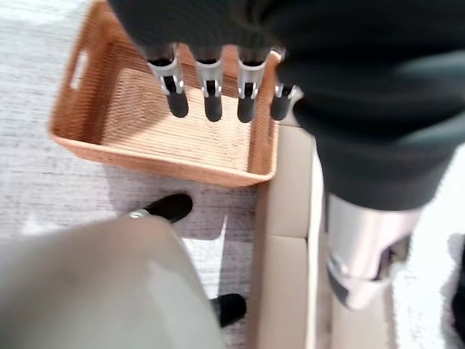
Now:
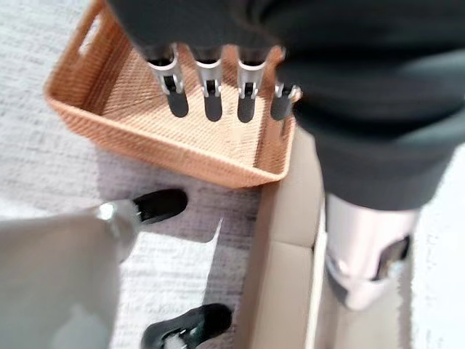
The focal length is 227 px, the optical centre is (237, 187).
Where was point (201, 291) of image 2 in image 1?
[215, 284]
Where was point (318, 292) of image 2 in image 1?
[314, 278]
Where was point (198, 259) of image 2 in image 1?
[209, 256]
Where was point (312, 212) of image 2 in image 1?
[303, 205]
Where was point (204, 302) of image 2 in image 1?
[219, 293]
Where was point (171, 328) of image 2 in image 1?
hidden
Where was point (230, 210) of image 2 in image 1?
[233, 207]
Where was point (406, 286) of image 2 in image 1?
hidden
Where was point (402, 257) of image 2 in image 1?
on the gripper
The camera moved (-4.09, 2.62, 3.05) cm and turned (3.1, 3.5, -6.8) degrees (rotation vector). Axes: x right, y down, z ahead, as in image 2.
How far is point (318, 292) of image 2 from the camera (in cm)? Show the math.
Same point in image 1: (314, 278)
Lens distortion: small
With the camera's turn undone = (314, 278) rotated by (-3.1, -3.5, 6.8) degrees = (289, 299)
Parallax in x = 289 - 318 = -29 px
Pixels from centre = 289 - 237 = 52 px
Depth = (focal length * move right - pixels from centre * move ahead) / parallax = (227 * (-4.09) - 52 * 3.05) / (-29) = (-928.43 - 158.6) / (-29) = -1087.03 / (-29) = 37.5 cm
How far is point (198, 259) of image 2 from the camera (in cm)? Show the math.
Same point in image 1: (209, 256)
Lens distortion: small
With the camera's turn undone = (209, 256) rotated by (-3.1, -3.5, 6.8) degrees = (185, 266)
Parallax in x = 185 - 198 = -13 px
Pixels from centre = 185 - 237 = -52 px
Depth = (focal length * move right - pixels from centre * move ahead) / parallax = (227 * (-4.09) - (-52) * 3.05) / (-13) = (-928.43 - (-158.6)) / (-13) = -769.83 / (-13) = 59.2 cm
